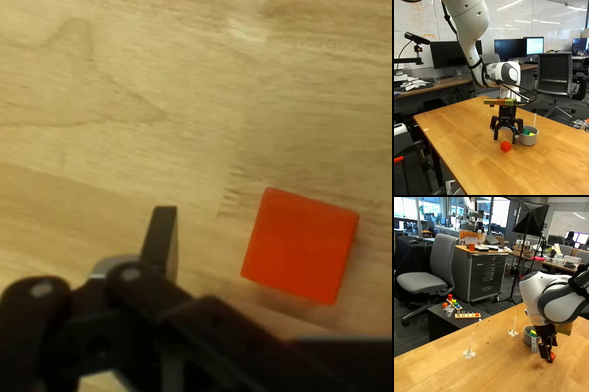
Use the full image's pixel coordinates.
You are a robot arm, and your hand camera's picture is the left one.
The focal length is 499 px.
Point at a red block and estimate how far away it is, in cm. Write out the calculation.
Position in the image: (301, 247)
Edge pixels: (252, 232), (347, 261)
Size in pixels = √((347 - 252)² + (261 - 232)²) = 99 px
Actual size ≈ 3.3 cm
Depth = focal length × actual size / size in pixels = 499 × 3.3 / 99 = 16.6 cm
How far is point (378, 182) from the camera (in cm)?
19.4
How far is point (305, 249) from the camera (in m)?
0.17
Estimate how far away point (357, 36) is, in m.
0.20
